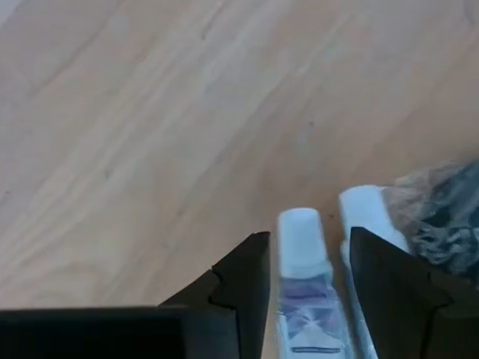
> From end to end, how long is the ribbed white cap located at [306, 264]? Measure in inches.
~1.0in.
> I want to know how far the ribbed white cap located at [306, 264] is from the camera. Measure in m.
~0.116m.
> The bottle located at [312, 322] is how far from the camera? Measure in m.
~0.119m.
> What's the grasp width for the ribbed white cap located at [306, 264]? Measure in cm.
~1.6cm.
